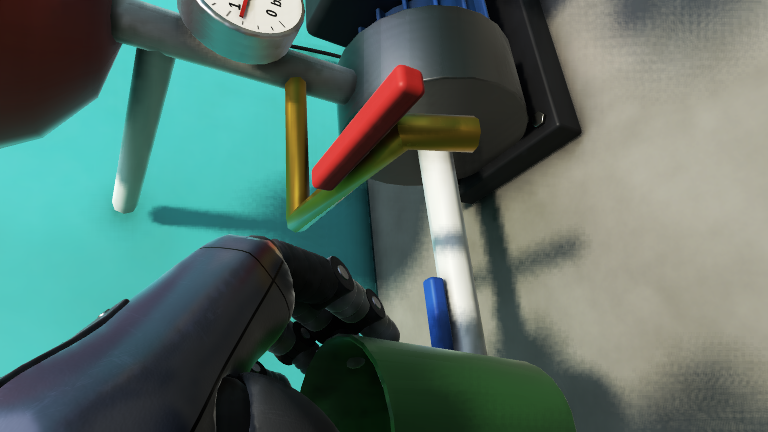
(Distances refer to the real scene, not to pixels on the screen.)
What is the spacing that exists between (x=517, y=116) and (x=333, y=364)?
0.25m

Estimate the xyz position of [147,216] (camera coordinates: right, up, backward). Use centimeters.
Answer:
(-26.3, -0.1, -52.6)

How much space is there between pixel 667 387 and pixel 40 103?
40.9 cm

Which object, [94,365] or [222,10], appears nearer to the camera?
[94,365]

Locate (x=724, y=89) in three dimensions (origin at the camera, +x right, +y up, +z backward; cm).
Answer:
(21.5, 8.0, -29.9)

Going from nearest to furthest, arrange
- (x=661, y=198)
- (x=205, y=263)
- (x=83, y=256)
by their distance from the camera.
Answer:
(x=205, y=263)
(x=661, y=198)
(x=83, y=256)

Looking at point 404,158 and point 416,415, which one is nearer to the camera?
point 416,415

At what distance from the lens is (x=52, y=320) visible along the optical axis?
443mm

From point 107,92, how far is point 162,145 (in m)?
0.09

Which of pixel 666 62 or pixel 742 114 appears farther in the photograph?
pixel 666 62

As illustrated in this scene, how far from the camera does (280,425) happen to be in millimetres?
91

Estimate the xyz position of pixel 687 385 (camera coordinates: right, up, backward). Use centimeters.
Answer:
(18.8, -10.5, -29.4)

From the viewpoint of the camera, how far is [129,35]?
0.938 feet

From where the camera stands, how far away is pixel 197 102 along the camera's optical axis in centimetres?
61.7

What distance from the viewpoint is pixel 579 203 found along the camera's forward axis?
38.0 cm

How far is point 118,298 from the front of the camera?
47.8 cm

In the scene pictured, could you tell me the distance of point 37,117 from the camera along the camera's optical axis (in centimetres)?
26.4

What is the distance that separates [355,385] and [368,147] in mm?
107

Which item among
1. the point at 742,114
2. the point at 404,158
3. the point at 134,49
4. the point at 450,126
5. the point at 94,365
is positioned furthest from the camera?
the point at 134,49

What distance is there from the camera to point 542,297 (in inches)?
15.69

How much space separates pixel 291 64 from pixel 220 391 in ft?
0.92

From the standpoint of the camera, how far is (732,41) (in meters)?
0.30

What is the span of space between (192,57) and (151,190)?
28.4 cm
